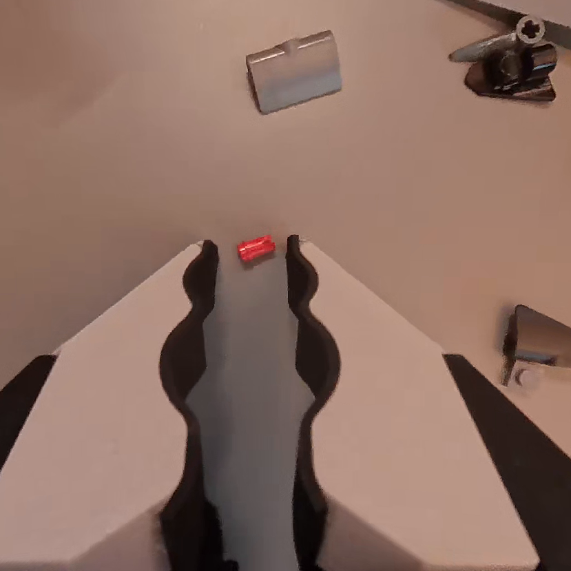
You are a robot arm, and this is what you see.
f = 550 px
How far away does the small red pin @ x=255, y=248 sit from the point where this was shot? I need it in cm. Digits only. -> 15.2
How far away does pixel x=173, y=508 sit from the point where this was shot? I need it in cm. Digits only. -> 6.8
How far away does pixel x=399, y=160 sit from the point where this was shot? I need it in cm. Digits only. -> 15.9
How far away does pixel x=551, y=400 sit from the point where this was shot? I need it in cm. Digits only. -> 15.7
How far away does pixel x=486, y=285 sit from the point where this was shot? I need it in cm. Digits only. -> 15.8
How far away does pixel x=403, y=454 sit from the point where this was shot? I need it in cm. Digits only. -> 7.7
